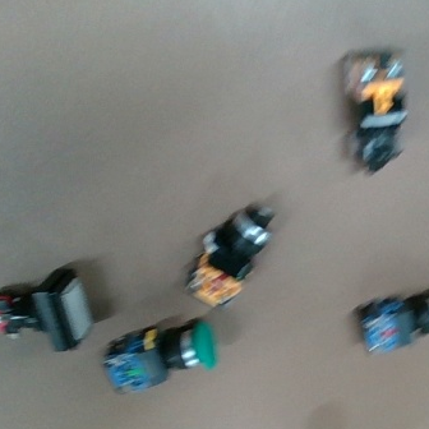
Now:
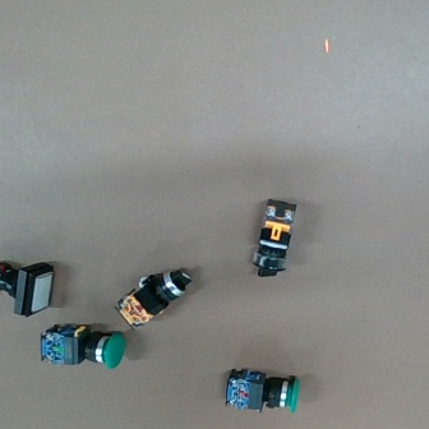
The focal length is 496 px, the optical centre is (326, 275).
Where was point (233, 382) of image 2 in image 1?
[371, 323]
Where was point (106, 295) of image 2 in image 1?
[163, 279]
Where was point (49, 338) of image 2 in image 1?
[116, 364]
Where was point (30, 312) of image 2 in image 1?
[74, 341]
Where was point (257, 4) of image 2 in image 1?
out of view
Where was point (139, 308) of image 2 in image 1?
[221, 279]
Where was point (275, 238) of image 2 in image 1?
[380, 110]
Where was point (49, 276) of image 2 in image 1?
[76, 285]
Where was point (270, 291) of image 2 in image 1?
[383, 189]
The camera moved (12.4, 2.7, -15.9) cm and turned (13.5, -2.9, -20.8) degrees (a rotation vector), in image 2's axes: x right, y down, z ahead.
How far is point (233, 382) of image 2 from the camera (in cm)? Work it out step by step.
Match in image 1: (371, 323)
Lens distortion: small
Corrected for the turn = (371, 323) rotated by (-13.5, 2.9, 20.8) degrees = (356, 463)
Parallax in x = 356 - 233 = 123 px
Pixels from centre = 356 - 326 = 30 px
Depth = (focal length · move right - pixels from centre · move ahead) / parallax = (496 · 12.4 - 30 · (-15.9)) / 123 = (6150.4 - (-477)) / 123 = 6627.4 / 123 = 53.9 cm
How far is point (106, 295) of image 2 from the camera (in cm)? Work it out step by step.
Match in image 1: (163, 279)
Lens distortion: small
Corrected for the turn = (163, 279) rotated by (-13.5, 2.9, 20.8) degrees = (176, 340)
Parallax in x = 176 - 106 = 70 px
Pixels from centre = 176 - 326 = -150 px
Depth = (focal length · move right - pixels from centre · move ahead) / parallax = (496 · 12.4 - (-150) · (-15.9)) / 70 = (6150.4 - 2385) / 70 = 3765.4 / 70 = 53.8 cm
